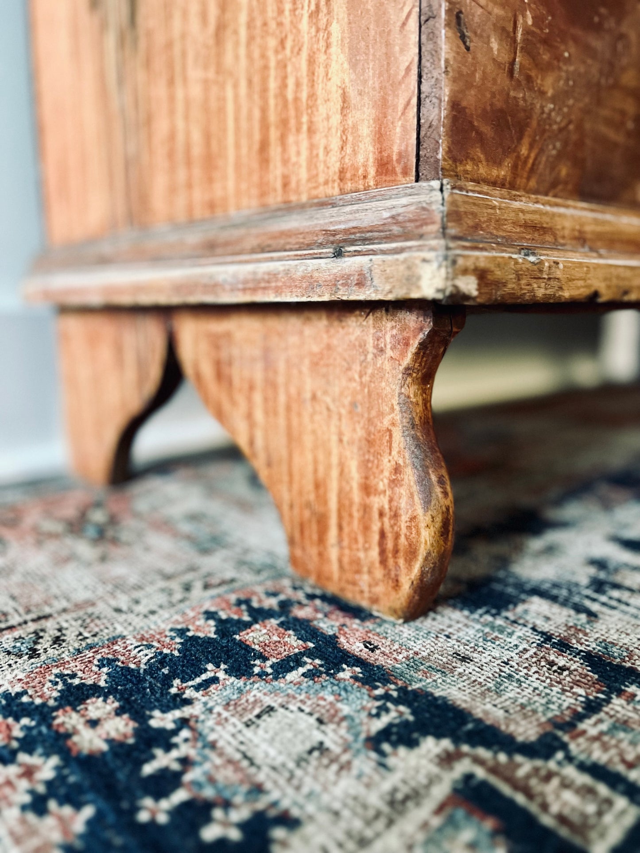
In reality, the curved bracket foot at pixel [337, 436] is 155 millimeters wide.
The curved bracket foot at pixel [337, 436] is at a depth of 451 millimeters.
